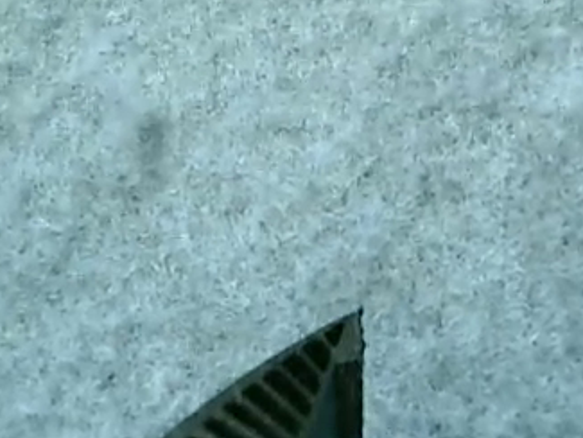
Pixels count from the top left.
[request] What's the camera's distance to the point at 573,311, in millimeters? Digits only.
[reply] 135
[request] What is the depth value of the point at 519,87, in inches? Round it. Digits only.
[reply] 6
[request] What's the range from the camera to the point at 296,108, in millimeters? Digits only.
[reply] 164
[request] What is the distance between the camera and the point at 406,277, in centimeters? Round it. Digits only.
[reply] 15
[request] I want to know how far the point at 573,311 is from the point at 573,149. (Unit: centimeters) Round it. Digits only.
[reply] 3
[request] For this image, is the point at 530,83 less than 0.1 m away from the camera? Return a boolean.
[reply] False
